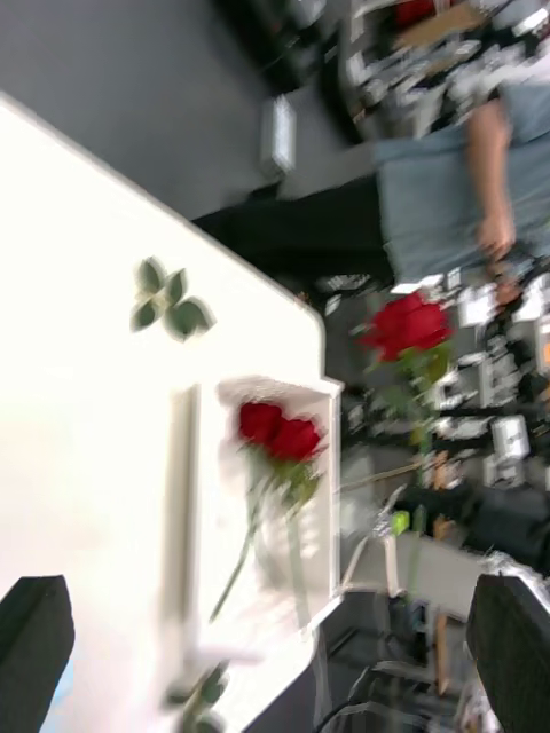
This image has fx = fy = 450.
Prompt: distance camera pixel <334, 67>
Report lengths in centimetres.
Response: The depth is 303.5 centimetres.

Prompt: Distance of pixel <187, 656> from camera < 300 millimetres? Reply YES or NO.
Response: NO

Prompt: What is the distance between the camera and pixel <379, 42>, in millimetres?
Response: Maybe 4271 millimetres.

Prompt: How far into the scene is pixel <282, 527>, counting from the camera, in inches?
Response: Somewhere near 30.7 inches.

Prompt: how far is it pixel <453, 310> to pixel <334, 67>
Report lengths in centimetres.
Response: I'd say 186.6 centimetres.

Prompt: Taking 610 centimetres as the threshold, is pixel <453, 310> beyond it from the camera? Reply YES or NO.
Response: NO

